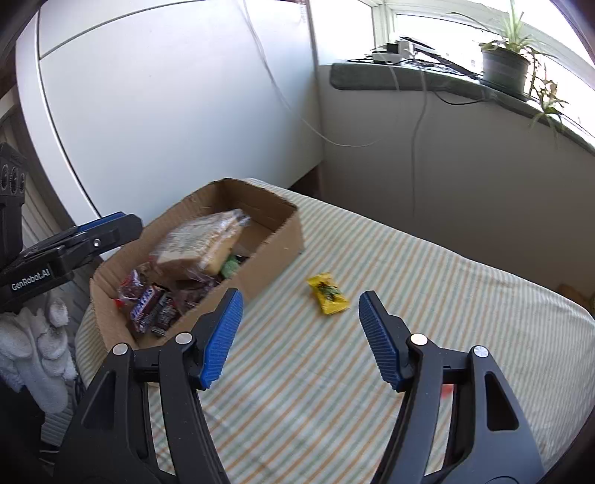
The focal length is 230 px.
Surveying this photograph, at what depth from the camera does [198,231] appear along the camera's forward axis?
0.251m

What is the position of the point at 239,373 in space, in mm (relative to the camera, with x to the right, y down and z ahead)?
(-56, 132, 185)

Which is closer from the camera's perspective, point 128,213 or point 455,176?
point 128,213

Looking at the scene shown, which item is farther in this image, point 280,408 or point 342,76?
point 342,76

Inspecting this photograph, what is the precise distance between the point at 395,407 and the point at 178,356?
18.6cm

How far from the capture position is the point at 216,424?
5.73 inches

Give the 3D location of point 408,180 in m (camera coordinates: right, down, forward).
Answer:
(0.303, -0.151, 0.568)

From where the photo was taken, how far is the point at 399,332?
8.1 centimetres

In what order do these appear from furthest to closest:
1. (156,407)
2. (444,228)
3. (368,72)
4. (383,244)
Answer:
(444,228), (368,72), (383,244), (156,407)

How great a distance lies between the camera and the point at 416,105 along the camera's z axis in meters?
0.430

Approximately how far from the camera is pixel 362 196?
0.710 meters

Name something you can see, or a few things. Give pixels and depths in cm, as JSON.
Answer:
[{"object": "cardboard box", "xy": [275, 257], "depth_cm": 24.3}, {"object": "white panel", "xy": [167, 112], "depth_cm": 29.4}, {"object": "striped tablecloth", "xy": [427, 298], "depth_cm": 21.6}, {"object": "yellow snack packet", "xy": [328, 294], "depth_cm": 23.0}]

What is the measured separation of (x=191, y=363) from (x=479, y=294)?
0.285 m

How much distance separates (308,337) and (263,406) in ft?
0.269

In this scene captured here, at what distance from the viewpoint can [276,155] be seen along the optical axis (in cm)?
55.1

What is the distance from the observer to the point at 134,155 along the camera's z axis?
0.907 feet

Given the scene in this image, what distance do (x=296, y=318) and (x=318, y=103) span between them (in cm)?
60.6

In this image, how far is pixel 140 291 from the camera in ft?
0.762
